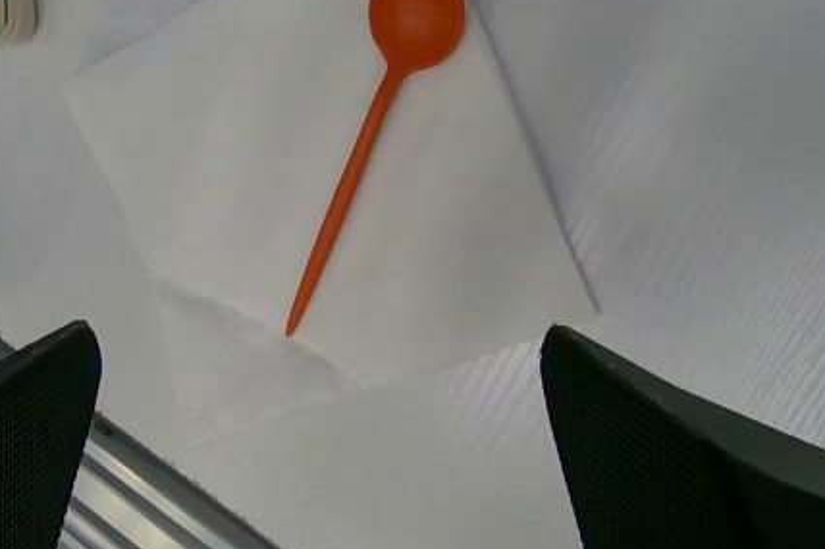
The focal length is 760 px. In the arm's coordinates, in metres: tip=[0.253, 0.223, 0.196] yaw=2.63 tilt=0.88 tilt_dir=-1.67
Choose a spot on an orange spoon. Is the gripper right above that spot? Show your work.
Orange spoon: at (417, 8)
Going straight down, the gripper lands at: (508, 259)
Gap right in the image: about -0.034 m
Gap up in the image: about 0.099 m
Image right, in the arm's axes = (cos(yaw), sin(yaw)) = (cos(2.63), sin(2.63)) = (-0.872, 0.490)
Image up, in the arm's axes = (-sin(yaw), cos(yaw)) = (-0.490, -0.872)
Move = gap right * image right + gap up * image up = -0.034 * (-0.872, 0.490) + 0.099 * (-0.490, -0.872) = (-0.019, -0.103) m
Goal = tip + move = (0.253, 0.223) + (-0.019, -0.103) = (0.234, 0.120) m
Length of the move = sqrt((-0.019)^2 + (-0.103)^2) = 0.105 m
Lined up (within 0.02 m)? 0.105 >= 0.02, so no
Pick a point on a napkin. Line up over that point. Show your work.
Napkin: at (220, 124)
Going straight down, the gripper lands at: (508, 259)
Gap right in the image: about -0.138 m
Gap up in the image: about 0.058 m
Image right, in the arm's axes = (cos(yaw), sin(yaw)) = (cos(2.63), sin(2.63)) = (-0.872, 0.490)
Image up, in the arm's axes = (-sin(yaw), cos(yaw)) = (-0.490, -0.872)
Move = gap right * image right + gap up * image up = -0.138 * (-0.872, 0.490) + 0.058 * (-0.490, -0.872) = (0.092, -0.118) m
Goal = tip + move = (0.253, 0.223) + (0.092, -0.118) = (0.345, 0.105) m
Length of the move = sqrt(0.092^2 + (-0.118)^2) = 0.150 m
Lined up to begin with (within 0.02 m)? 0.150 >= 0.02, so no
